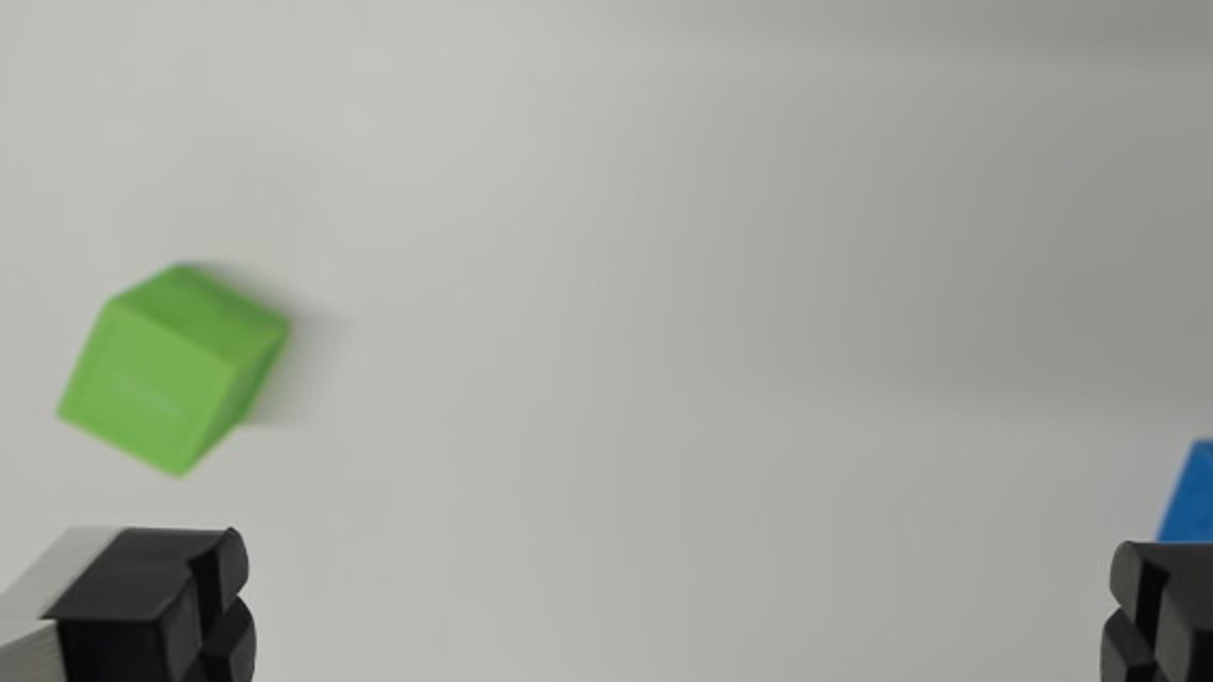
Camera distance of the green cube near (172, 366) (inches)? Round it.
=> The depth is 16 in.
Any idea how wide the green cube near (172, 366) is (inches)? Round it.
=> Maybe 3 in.
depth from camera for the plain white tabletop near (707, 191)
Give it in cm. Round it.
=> Depth: 44 cm.
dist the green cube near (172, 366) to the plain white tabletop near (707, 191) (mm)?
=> Best guess: 216 mm.
